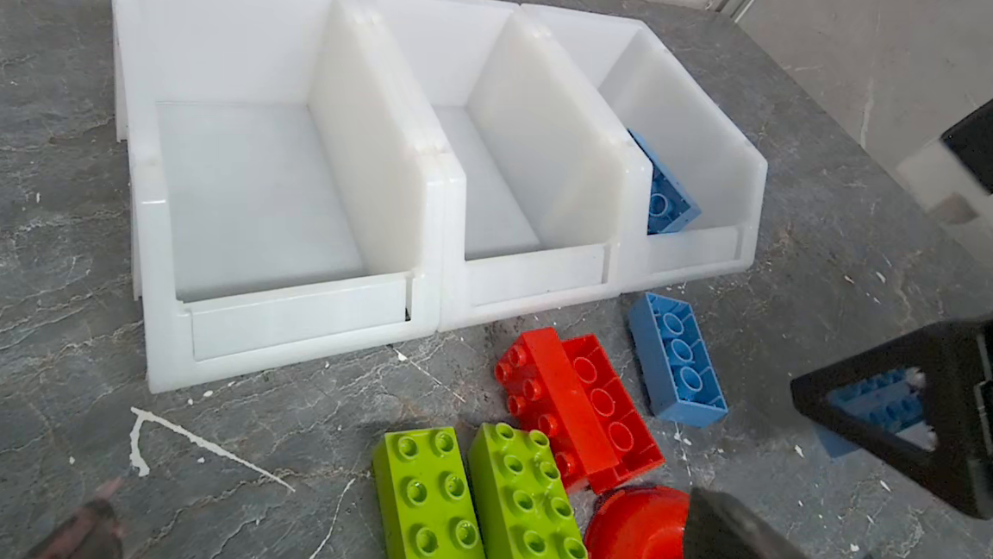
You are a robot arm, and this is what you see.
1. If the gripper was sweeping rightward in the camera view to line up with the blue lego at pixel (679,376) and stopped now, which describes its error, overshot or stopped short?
stopped short
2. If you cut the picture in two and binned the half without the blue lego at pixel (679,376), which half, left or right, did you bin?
left
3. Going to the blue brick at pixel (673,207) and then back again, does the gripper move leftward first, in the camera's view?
no
